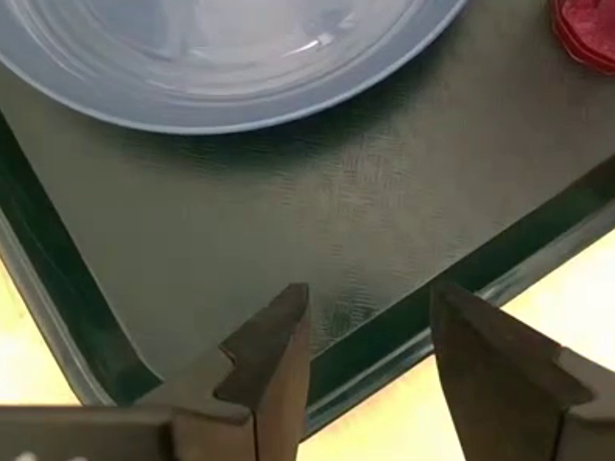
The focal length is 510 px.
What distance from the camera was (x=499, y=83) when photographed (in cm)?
20.8

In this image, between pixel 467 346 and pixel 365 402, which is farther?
pixel 365 402

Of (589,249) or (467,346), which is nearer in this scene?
(467,346)

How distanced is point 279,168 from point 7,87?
0.133 m

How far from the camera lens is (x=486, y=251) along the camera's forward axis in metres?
0.196

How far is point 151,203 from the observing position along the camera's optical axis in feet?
0.706

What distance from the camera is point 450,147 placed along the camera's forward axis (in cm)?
20.5

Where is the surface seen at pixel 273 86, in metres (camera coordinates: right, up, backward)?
(-0.014, 0.060, -0.209)

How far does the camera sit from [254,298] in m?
0.203

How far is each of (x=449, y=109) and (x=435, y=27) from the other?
37 millimetres

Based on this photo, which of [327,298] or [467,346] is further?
[327,298]

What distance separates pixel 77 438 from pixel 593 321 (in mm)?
200

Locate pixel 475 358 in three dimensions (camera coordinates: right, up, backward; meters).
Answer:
(0.027, -0.021, -0.081)

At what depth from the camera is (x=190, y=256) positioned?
0.208 metres

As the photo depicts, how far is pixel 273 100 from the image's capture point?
202mm

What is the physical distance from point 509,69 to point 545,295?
0.311ft

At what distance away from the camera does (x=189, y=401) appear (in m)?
0.059

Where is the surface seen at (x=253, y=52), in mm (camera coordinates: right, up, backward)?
(-23, 76, -213)

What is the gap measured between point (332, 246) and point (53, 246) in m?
0.114

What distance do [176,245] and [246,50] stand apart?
0.088 metres

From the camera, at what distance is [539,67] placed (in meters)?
0.207
